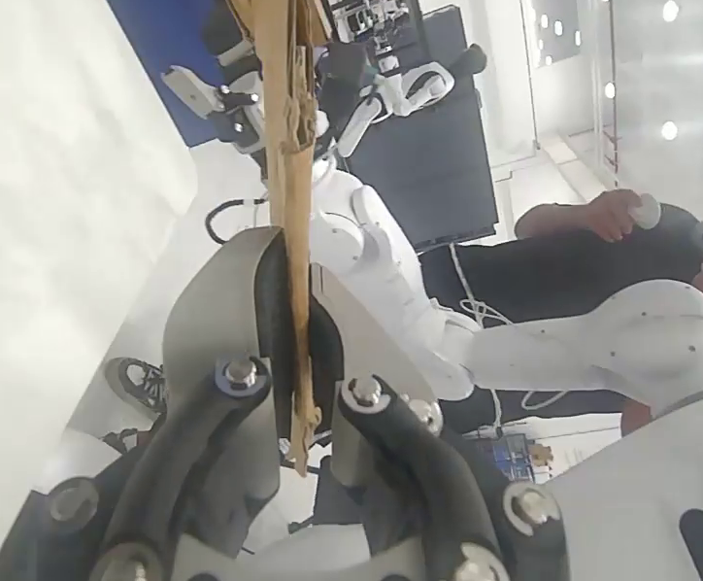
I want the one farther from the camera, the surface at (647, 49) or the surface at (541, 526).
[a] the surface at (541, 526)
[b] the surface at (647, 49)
b
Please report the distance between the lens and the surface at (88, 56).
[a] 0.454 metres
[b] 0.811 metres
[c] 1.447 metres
a
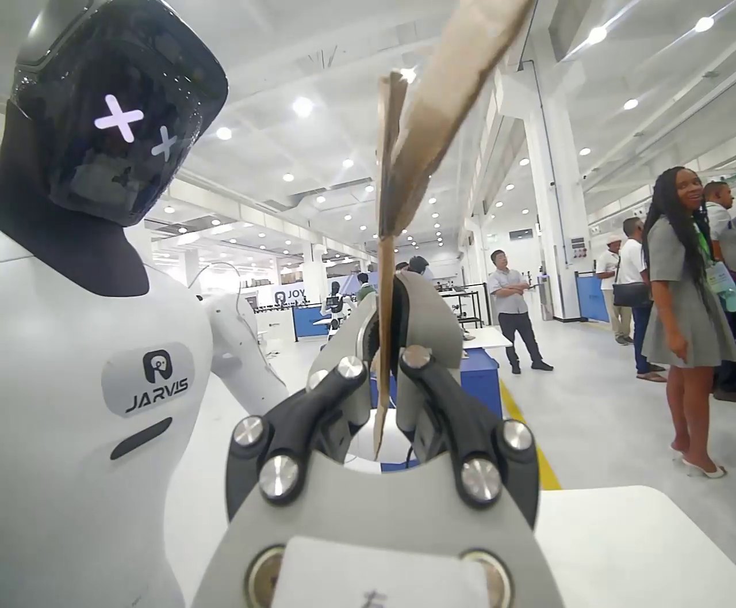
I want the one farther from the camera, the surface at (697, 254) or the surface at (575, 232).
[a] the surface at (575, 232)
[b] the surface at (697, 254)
a
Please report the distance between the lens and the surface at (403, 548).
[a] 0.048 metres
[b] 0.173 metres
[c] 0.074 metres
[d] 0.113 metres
a
